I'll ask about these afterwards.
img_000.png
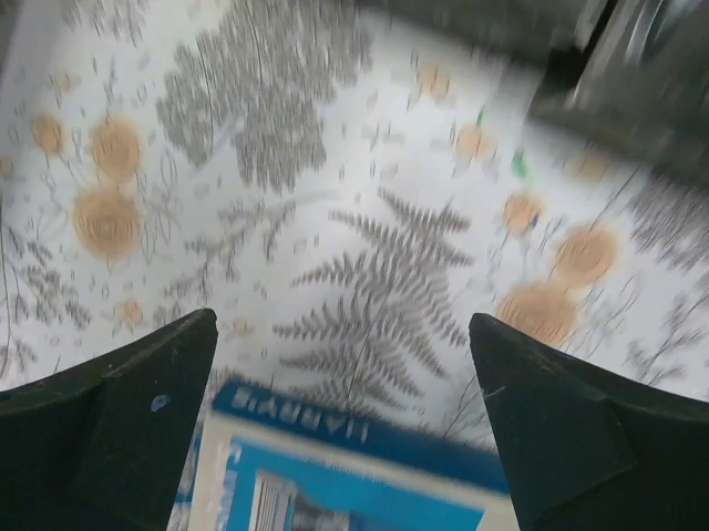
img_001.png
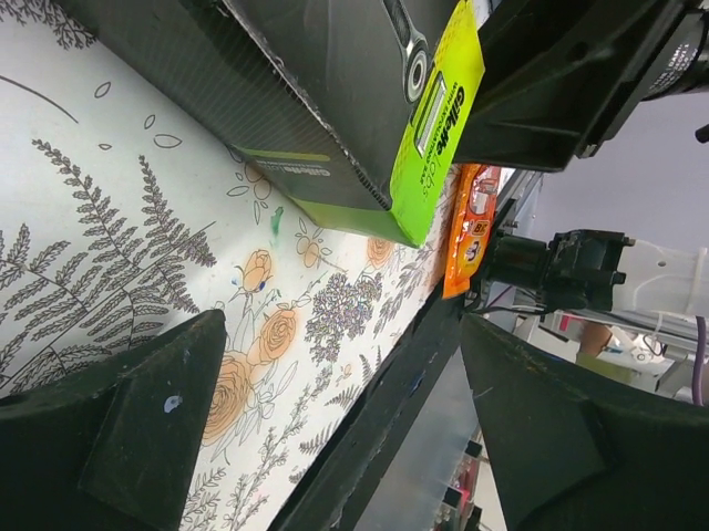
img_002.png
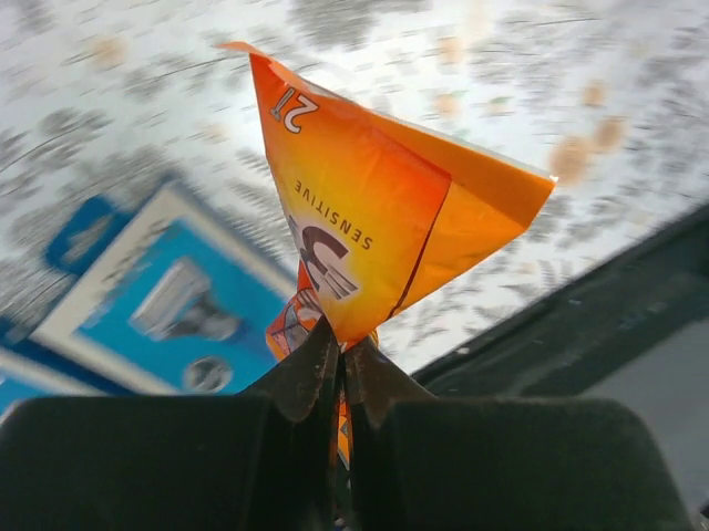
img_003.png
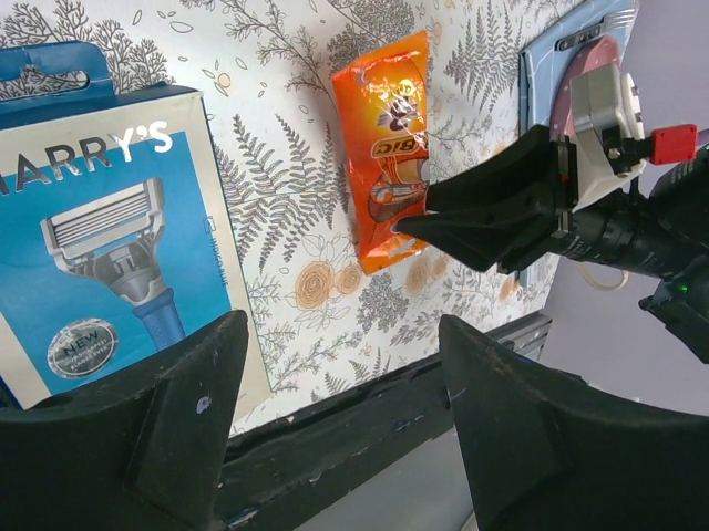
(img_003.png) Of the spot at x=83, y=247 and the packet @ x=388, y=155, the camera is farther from the packet @ x=388, y=155.
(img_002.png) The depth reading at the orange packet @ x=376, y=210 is 4 inches.
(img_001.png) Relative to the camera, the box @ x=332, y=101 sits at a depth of 5 inches.
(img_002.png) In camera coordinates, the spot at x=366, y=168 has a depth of 4 inches.
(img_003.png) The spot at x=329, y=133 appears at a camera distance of 12 inches.
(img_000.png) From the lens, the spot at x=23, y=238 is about 10 inches away.
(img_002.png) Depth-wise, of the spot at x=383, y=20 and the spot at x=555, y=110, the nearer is the spot at x=383, y=20.
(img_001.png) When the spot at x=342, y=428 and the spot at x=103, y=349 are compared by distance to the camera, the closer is the spot at x=103, y=349.
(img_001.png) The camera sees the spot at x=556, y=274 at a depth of 19 inches.
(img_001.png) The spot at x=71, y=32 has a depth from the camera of 4 inches.
